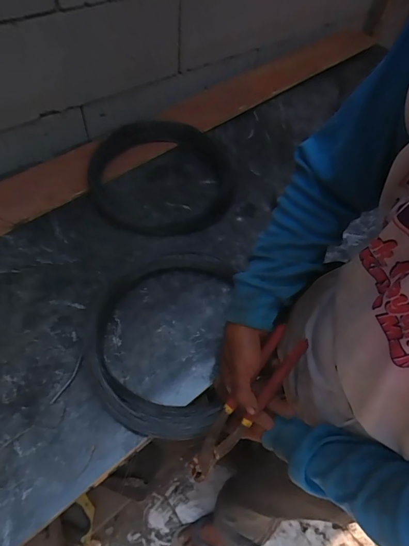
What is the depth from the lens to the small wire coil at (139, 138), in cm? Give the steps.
Edge pixels: (87, 178), (234, 179)
Actual span across the line of sight ≈ 31.4 cm
Span in the image = sqrt((234 - 87)^2 + (179 - 178)^2) = 147 px
Focal length ≈ 350 px
Distance = focal length * actual span / span in the image = 350 * 31.4 / 147 = 74.8 cm
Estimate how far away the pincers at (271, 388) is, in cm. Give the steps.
Edge pixels: (285, 328), (190, 469)
Actual span across the line of sight ≈ 21.4 cm
Span in the image = sqrt((285 - 190)^2 + (469 - 328)^2) = 170 px
Distance = focal length * actual span / span in the image = 350 * 21.4 / 170 = 44.1 cm
